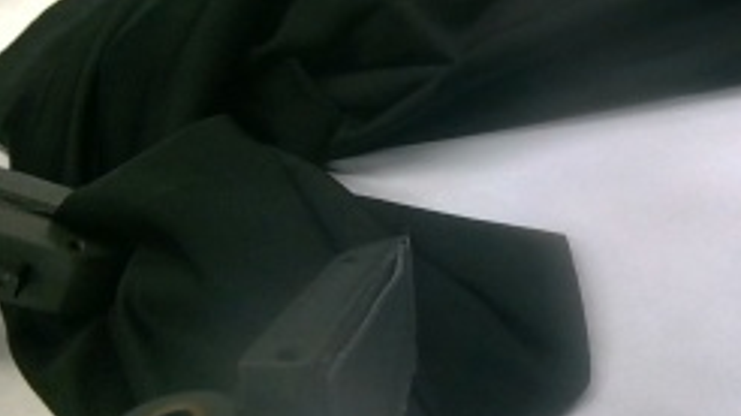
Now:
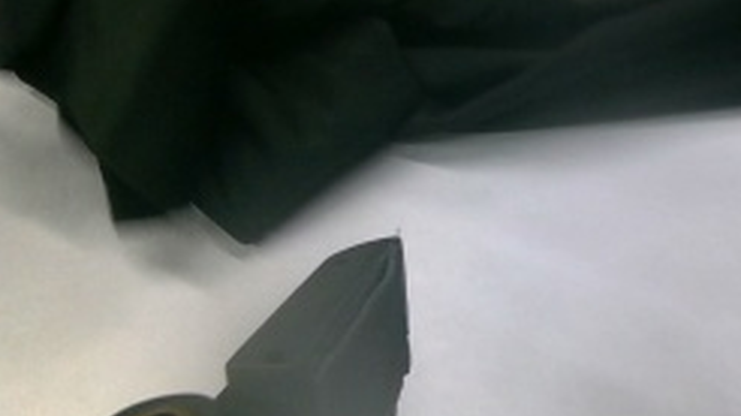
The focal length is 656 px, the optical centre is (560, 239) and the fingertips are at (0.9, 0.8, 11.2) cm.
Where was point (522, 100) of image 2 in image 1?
[428, 111]
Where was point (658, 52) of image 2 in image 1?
[554, 60]
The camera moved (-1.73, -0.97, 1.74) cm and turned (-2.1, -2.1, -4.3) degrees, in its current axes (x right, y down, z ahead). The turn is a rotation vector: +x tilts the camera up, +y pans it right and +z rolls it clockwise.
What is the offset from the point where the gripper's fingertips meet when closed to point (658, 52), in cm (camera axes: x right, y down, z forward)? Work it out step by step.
Same point in image 1: (554, 60)
Lens distortion: small
Without the rotation = (554, 60) rotated by (2.1, 2.1, 4.3) degrees = (593, 35)
Disparity in x = 593 - 658 = -65 px
Pixels from centre = 593 - 560 = 33 px
Depth = (focal length · move right - pixels from centre · move ahead) / disparity = (656 · (-1.73) - 33 · 1.74) / (-65) = (-1134.88 - 57.42) / (-65) = -1192.3 / (-65) = 18.3 cm
Right of the camera = (x - centre x) · depth / focal length = (658 - 560) · 18.3 / 656 = 2.7 cm
Down from the camera = (y - centre y) · depth / focal length = (52 - 239) · 18.3 / 656 = -5.2 cm
Offset = (right, down, depth) - fingertips = (2.7, -5.2, 18.3) - (0.9, 0.8, 11.2) = (1.8, -6.0, 7.1) cm
If I closed now, would that point be between the fingertips? no
